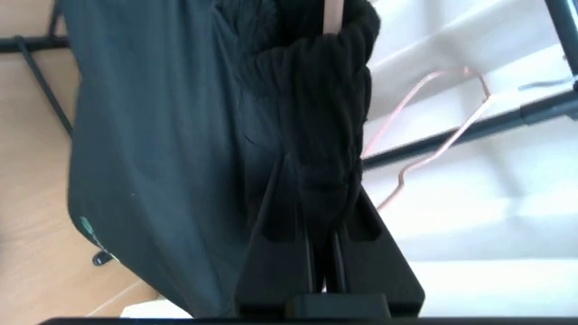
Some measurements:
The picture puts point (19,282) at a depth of 83cm.
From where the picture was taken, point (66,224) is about 94cm away.
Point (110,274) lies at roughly 99cm from the camera.
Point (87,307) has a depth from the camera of 92cm.
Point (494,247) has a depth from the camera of 57cm.
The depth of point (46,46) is 102cm.
